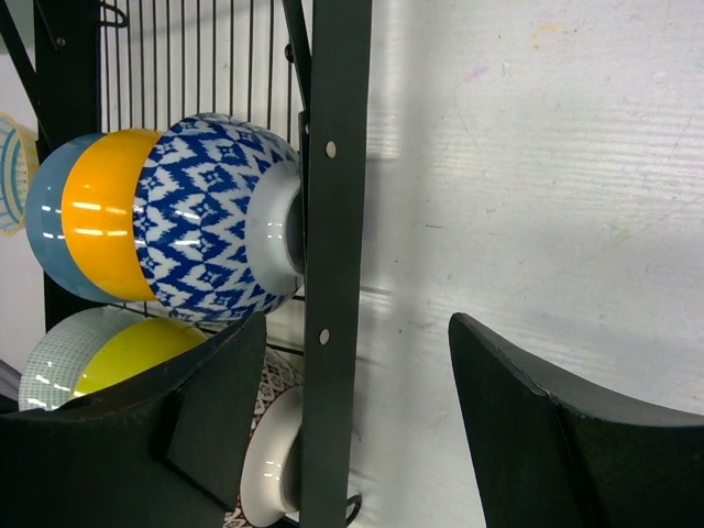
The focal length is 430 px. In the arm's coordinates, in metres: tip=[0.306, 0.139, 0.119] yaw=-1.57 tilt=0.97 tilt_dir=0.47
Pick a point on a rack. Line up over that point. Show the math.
Rack: at (121, 63)
Going straight down, the gripper lands at: (462, 296)
Error right in the picture ≈ -0.300 m
Error up in the picture ≈ 0.187 m
Picture right, in the arm's axes = (cos(yaw), sin(yaw)) = (cos(-1.57), sin(-1.57)) = (0.001, -1.000)
Picture up, in the arm's axes = (-sin(yaw), cos(yaw)) = (1.000, 0.001)
Move = error right · picture right + error up · picture up = -0.300 · (0.001, -1.000) + 0.187 · (1.000, 0.001) = (0.187, 0.300) m
Goal = tip + move = (0.306, 0.139) + (0.187, 0.300) = (0.493, 0.439) m
Length of the move = √(0.187² + 0.300²) = 0.354 m
Lined up to begin with (within 0.02 m)? 0.354 ≥ 0.02, so no
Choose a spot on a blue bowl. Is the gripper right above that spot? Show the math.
Blue bowl: at (45, 231)
Going straight down, the gripper lands at: (462, 296)
Error right in the picture ≈ -0.190 m
Error up in the picture ≈ 0.035 m
Picture right, in the arm's axes = (cos(yaw), sin(yaw)) = (cos(-1.57), sin(-1.57)) = (0.001, -1.000)
Picture up, in the arm's axes = (-sin(yaw), cos(yaw)) = (1.000, 0.001)
Move = error right · picture right + error up · picture up = -0.190 · (0.001, -1.000) + 0.035 · (1.000, 0.001) = (0.035, 0.190) m
Goal = tip + move = (0.306, 0.139) + (0.035, 0.190) = (0.341, 0.329) m
Length of the move = √(0.035² + 0.190²) = 0.193 m
Lined up (within 0.02 m)? 0.193 ≥ 0.02, so no
